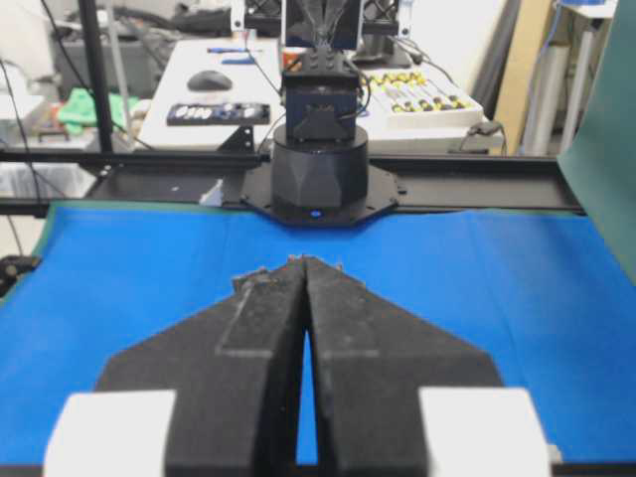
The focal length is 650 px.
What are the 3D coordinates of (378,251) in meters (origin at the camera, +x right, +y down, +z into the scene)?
(0.073, 0.005, 0.739)

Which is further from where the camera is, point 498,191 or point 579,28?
point 579,28

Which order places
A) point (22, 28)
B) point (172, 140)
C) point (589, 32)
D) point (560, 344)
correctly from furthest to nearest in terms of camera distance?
1. point (22, 28)
2. point (589, 32)
3. point (172, 140)
4. point (560, 344)

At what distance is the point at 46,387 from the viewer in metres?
0.532

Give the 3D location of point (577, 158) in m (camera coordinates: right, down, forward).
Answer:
(0.354, -0.120, 0.866)

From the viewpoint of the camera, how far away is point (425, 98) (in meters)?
1.239

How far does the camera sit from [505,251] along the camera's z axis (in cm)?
75.1

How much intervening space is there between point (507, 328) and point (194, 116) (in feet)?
2.672

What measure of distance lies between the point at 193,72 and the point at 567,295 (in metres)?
1.108

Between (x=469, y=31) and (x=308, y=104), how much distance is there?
2128 millimetres

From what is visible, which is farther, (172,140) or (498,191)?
(172,140)

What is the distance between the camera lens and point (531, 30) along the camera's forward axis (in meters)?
2.570

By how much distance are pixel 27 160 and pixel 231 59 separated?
0.820 m

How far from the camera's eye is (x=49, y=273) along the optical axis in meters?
0.674

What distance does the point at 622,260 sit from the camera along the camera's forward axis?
0.729m

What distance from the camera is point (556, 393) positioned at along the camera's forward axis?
55.7cm

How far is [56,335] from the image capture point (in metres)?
0.588

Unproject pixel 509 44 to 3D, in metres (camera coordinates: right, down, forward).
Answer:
(0.816, -0.850, 2.697)

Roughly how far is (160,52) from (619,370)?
2.296 m

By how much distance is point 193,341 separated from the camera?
0.086 metres

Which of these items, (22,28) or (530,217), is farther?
(22,28)

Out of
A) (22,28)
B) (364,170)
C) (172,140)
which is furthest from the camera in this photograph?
(22,28)

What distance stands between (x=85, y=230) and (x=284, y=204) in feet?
0.773
